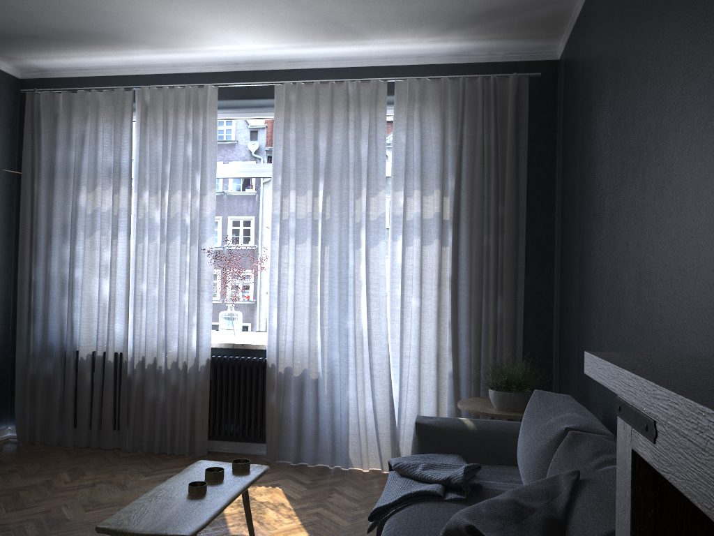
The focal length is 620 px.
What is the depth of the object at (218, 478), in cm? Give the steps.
Opposite edges: (188, 490), (250, 460)
Real size ≈ 25.6 cm
Size in the image = √((250 − 188)² + (490 − 460)²) = 69 px
Distance = focal length × real size ÷ size in the image = 620 × 25.6 ÷ 69 = 230.0 cm
